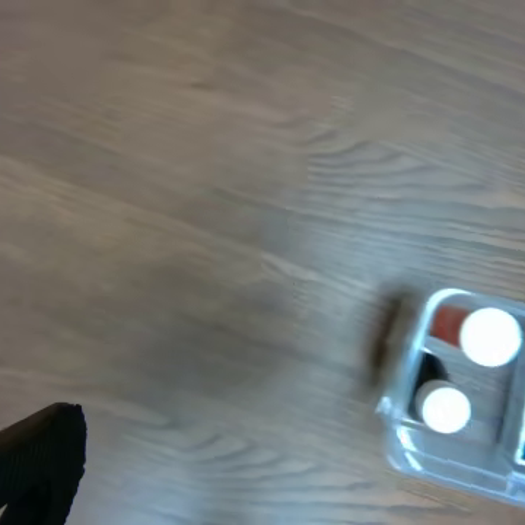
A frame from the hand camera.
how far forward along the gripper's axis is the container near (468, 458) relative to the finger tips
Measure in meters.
It's 0.232 metres.
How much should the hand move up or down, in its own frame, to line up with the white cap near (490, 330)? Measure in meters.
It's 0.087 metres down in the gripper's frame.
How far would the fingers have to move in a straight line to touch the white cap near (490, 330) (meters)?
roughly 0.215 metres
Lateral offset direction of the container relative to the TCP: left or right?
It's right for the container.
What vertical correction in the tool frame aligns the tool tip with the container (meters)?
Approximately 0.270 metres down.
